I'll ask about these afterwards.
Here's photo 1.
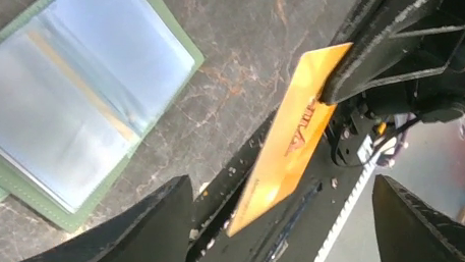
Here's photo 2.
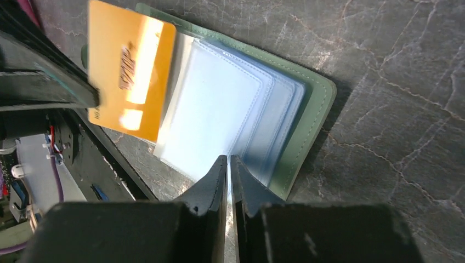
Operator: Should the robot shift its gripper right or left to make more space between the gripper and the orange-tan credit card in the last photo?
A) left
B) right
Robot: B)
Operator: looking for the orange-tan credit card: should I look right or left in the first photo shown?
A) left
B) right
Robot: B)
